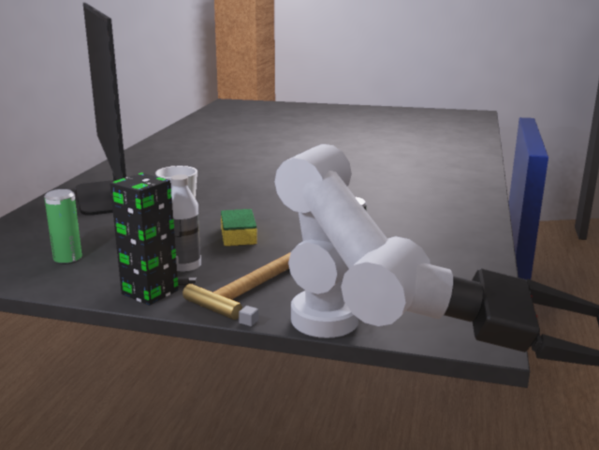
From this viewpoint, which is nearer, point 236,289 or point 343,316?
point 343,316

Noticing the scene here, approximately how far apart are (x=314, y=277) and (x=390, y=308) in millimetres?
229

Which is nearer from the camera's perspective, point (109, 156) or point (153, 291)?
point (153, 291)

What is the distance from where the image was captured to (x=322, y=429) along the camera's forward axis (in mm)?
2248

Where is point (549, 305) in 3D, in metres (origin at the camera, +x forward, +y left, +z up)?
(0.866, -0.316, -0.101)

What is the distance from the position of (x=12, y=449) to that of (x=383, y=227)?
4.885ft

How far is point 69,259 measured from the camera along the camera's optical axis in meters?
1.247

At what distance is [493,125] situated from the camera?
2.312m

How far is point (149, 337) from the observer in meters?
2.785

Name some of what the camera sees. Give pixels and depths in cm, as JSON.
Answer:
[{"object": "bottle", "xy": [185, 225], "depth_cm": 119.6}, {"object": "block", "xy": [248, 316], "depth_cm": 103.7}, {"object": "sponge", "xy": [239, 227], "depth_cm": 132.5}, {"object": "box", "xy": [145, 237], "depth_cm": 106.2}]

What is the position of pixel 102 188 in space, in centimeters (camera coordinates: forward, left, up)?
(163.8, 48.6, 8.9)

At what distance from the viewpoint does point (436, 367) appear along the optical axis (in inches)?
38.34

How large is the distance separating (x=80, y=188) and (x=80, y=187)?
0.049 ft

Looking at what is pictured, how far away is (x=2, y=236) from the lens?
1.376 meters

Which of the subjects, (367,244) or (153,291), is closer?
(367,244)

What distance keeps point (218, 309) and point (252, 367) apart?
1.573 m

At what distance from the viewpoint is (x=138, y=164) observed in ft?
6.138

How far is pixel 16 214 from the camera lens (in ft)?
4.920
